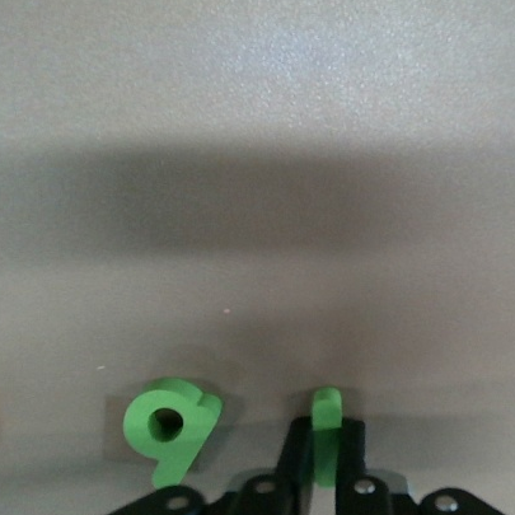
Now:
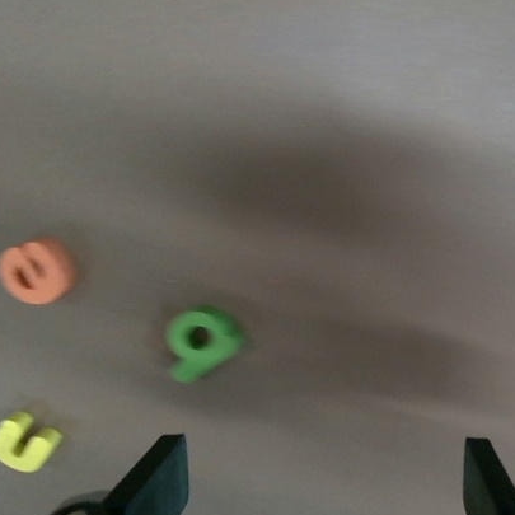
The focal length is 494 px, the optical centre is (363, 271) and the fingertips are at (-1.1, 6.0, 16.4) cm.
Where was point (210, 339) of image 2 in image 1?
[183, 418]
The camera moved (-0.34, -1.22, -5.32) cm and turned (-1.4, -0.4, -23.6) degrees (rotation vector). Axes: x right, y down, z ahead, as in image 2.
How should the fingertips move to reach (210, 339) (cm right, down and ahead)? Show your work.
Match in image 1: (183, 418)
Lens distortion: small
Corrected for the turn = (183, 418) rotated by (1.4, 0.4, 23.6) degrees = (147, 322)
Parallax in x = 147 - 210 = -63 px
Pixels from centre = 147 - 363 = -216 px
Depth = (focal length * move right - pixels from centre * move ahead) / parallax = (494 * (-0.34) - (-216) * (-5.32)) / (-63) = (-167.96 - 1149.12) / (-63) = -1317.08 / (-63) = 20.9 cm
Right of the camera = (x - centre x) * depth / focal length = (210 - 363) * 20.9 / 494 = -6.5 cm
Down from the camera = (y - centre y) * depth / focal length = (339 - 271) * 20.9 / 494 = 2.9 cm
From the fingertips = (right, down, depth) - fingertips = (-6.5, 2.9, 20.9) - (-1.1, 6.0, 16.4) = (-5.4, -3.1, 4.5) cm
If I closed now, would that point be between the fingertips? no
